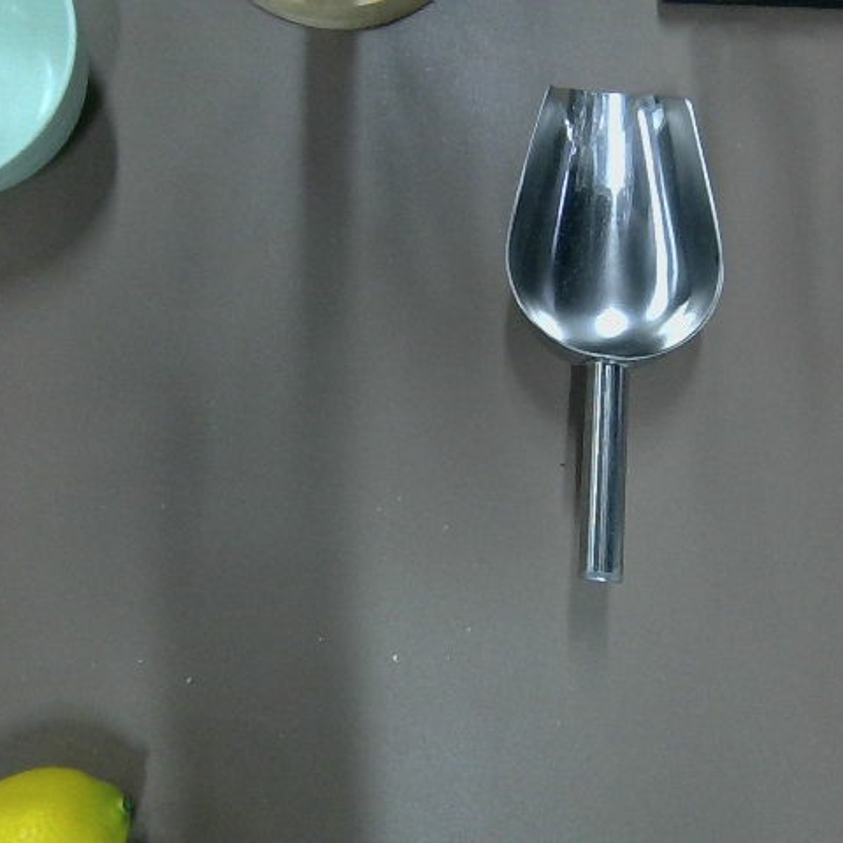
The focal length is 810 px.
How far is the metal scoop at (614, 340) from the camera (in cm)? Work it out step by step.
Actual size ≈ 22.9 cm
Edge pixels: (614, 93), (614, 580)
Apparent size = 580 - 93 = 487 px
Distance from the camera = focal length × actual size / apparent size = 810 × 22.9 / 487 = 38.1 cm
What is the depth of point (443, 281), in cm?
39.6
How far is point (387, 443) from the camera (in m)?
0.390
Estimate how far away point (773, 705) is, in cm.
38.6
